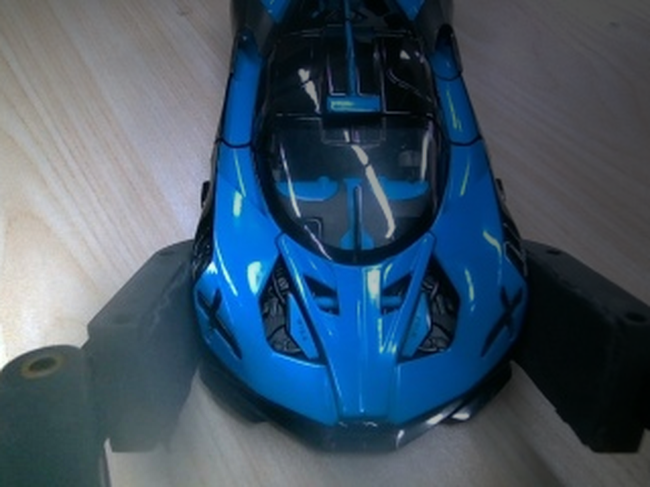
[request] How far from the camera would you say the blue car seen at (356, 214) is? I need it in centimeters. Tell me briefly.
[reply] 9.0 centimeters or so.
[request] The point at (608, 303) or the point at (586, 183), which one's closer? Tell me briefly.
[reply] I'd say the point at (608, 303).
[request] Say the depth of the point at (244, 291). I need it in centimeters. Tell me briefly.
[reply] About 7.8 centimeters from the camera.
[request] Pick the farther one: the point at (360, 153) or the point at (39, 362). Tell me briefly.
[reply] Probably the point at (360, 153).
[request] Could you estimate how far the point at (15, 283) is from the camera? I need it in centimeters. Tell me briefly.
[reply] It's about 11.1 centimeters away.
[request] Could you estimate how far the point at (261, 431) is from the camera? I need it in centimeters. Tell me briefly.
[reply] That's 9.4 centimeters.
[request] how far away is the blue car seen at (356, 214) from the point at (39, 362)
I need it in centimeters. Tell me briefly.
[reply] approx 5.9 centimeters
